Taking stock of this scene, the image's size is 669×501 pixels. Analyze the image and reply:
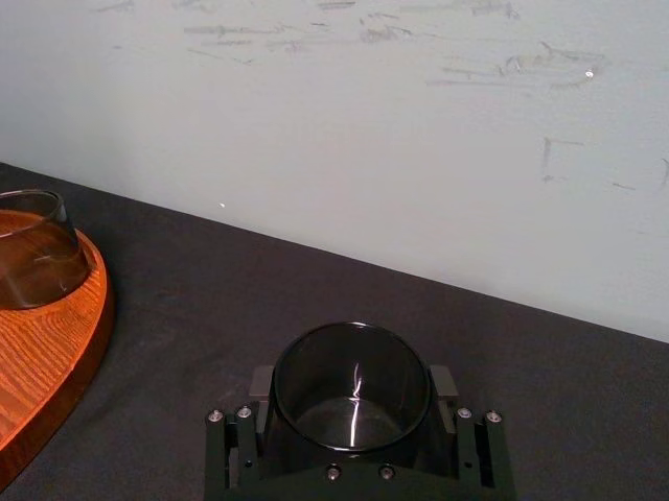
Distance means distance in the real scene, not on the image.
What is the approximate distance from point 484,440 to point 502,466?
0.40 inches

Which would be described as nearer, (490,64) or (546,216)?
(490,64)

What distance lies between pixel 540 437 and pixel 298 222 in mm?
239

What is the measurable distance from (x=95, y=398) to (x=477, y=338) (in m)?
0.240

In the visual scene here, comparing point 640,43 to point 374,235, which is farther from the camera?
point 374,235

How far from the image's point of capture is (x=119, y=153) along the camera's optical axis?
40.9 centimetres

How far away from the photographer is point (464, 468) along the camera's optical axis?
14.0cm

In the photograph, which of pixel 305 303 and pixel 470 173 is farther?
pixel 305 303

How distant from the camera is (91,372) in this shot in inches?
9.62

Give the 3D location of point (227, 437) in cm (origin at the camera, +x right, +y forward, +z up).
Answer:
(-4.0, 14.8, -6.6)

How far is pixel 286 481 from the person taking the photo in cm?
12.2

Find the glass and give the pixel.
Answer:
(350, 365)

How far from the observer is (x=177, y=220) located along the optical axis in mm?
402

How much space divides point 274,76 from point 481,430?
265mm

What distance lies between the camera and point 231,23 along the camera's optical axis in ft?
0.953

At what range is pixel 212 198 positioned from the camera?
38.9 centimetres

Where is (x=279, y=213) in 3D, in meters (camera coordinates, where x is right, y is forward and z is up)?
(-0.051, 0.365, 0.039)

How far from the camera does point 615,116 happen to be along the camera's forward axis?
0.746 ft
